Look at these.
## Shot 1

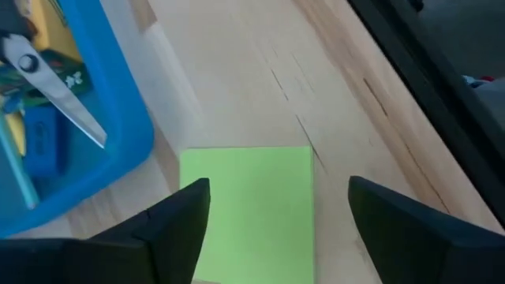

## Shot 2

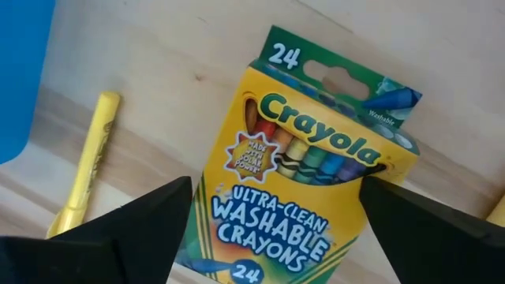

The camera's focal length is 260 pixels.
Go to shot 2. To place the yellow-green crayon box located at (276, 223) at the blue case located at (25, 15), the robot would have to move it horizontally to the left in the image.
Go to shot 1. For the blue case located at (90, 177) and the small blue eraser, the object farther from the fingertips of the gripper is the small blue eraser.
